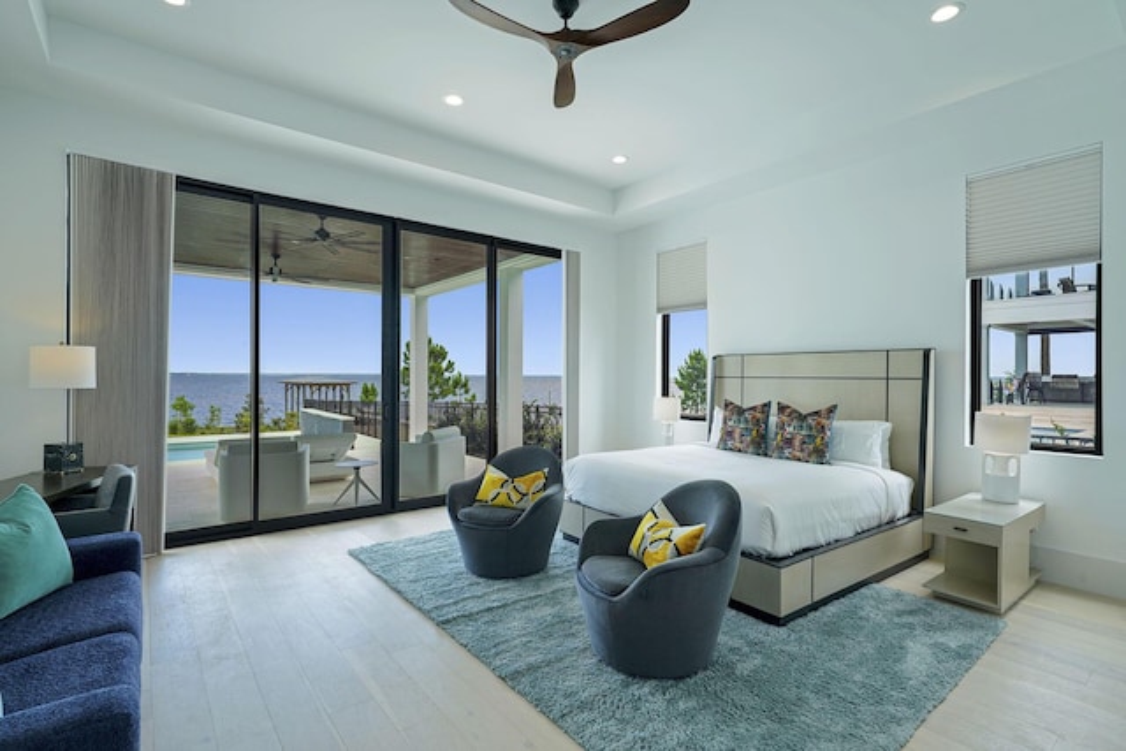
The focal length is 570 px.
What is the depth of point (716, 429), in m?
5.070
